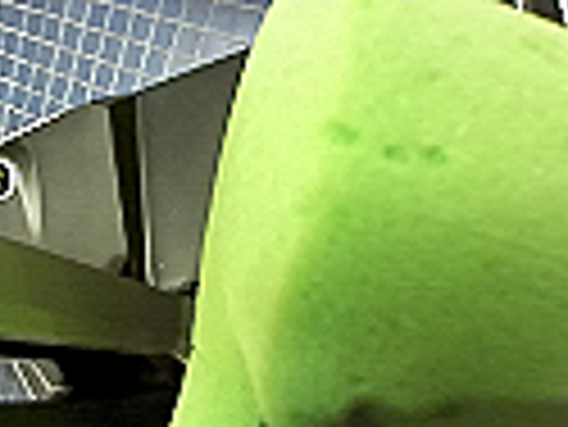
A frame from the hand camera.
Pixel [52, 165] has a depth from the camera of 46.0 cm.
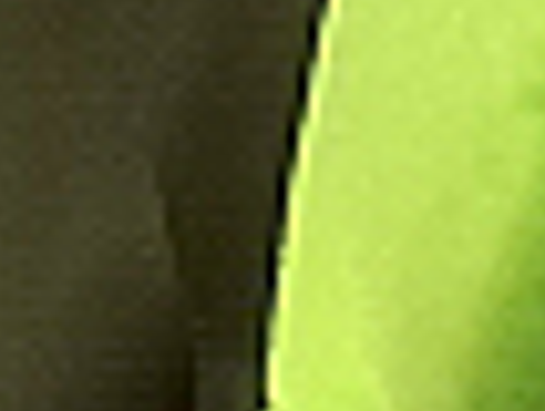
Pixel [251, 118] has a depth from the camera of 23.5 cm.
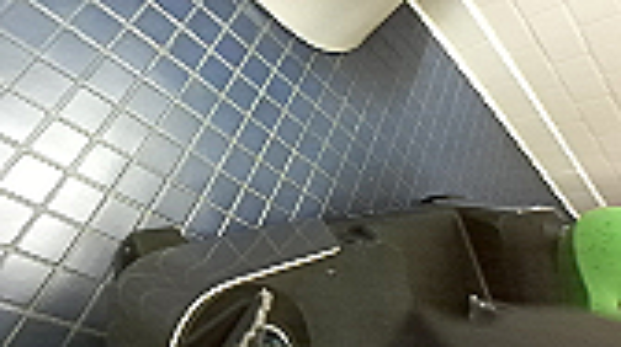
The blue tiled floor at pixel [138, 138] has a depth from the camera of 45.9 cm.
